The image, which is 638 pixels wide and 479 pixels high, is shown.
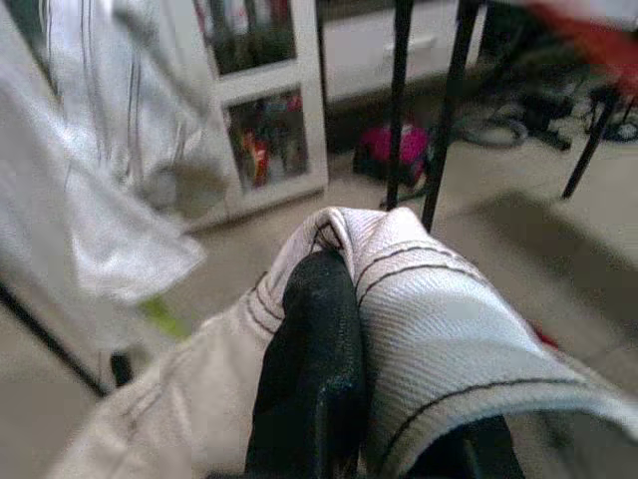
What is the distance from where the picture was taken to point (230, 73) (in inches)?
40.24

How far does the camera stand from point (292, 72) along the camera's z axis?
106.1cm

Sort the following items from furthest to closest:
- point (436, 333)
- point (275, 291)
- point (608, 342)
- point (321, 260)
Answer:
point (608, 342) > point (275, 291) > point (321, 260) > point (436, 333)

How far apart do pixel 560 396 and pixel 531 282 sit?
43.08 inches

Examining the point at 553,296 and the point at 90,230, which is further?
the point at 553,296

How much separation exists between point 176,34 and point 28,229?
2.079ft

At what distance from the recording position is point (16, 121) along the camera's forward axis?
34.8 centimetres

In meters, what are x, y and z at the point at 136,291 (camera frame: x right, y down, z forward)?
(-0.195, 0.051, 0.420)

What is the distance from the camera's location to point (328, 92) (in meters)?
1.150

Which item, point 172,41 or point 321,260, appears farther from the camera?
point 172,41

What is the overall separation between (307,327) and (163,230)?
38.4 centimetres

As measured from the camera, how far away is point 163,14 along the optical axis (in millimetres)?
870

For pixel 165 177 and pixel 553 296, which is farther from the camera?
pixel 553 296

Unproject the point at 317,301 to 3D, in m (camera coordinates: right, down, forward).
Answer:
(-0.001, 0.010, 0.070)

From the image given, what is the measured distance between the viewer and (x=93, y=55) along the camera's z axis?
0.994 ft

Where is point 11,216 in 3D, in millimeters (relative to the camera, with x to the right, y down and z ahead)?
(-355, -31, 457)

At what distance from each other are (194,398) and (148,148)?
0.300 metres

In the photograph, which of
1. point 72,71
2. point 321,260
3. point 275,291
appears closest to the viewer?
point 321,260

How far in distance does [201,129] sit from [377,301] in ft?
1.239

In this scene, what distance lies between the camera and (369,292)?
79 millimetres

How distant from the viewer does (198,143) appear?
40.2cm

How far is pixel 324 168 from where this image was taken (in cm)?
129.3

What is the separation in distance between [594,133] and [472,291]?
1.280 meters
